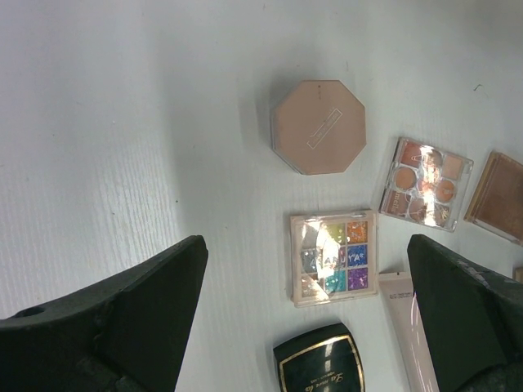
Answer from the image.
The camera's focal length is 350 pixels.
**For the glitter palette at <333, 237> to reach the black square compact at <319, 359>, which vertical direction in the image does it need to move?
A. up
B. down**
B

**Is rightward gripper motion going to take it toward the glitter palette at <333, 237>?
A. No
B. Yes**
B

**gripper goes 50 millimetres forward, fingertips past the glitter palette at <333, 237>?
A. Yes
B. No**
B

